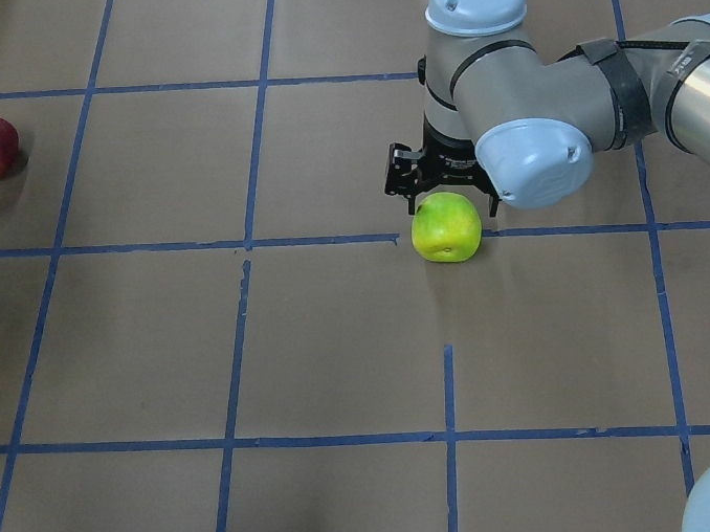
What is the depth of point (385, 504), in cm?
76.0
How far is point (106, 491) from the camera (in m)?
0.778
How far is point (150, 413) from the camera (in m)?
0.811
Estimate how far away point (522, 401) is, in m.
0.797
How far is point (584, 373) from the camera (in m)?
0.804
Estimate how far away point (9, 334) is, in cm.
86.4
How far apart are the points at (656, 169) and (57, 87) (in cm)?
81.1
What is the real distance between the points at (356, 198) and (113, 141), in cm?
34.2
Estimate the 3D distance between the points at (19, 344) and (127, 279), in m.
0.141
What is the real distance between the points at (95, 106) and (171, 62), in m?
0.118
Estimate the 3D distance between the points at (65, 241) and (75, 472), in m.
0.285
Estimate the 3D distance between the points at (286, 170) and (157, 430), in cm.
34.9
